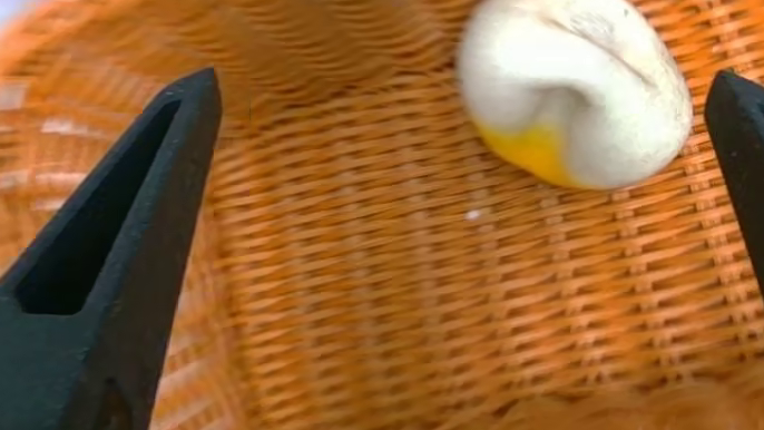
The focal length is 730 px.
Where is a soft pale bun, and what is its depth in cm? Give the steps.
Pixel: (574, 80)
Endpoints: (484, 136), (656, 33)
Span in pixels = √((656 − 484)² + (136 − 33)²) = 200 px
True span ≈ 5.7 cm
Depth = focal length × true span ÷ span in pixels = 730 × 5.7 ÷ 200 = 20.8 cm
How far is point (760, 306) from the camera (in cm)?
22.1
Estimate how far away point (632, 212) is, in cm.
23.6
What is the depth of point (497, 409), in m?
0.24
